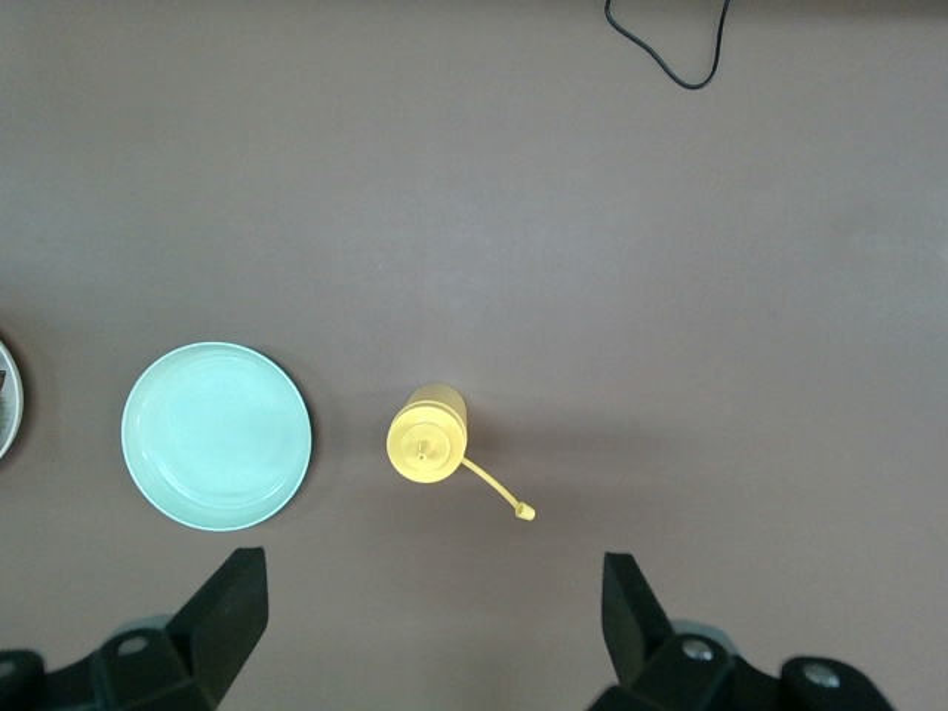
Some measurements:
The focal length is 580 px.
Prompt: Give your best guess for how wide the mint-green plate is.
Response: approximately 19.8 centimetres

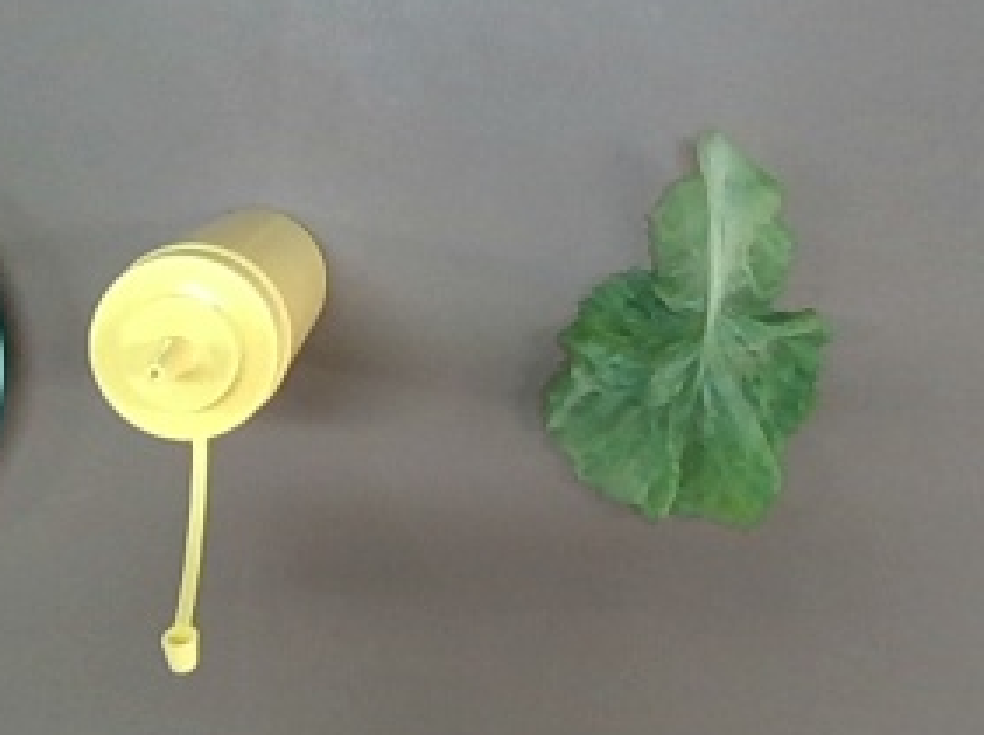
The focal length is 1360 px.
Prompt: Give your best guess for how wide the lettuce leaf is.
Response: approximately 10.8 centimetres

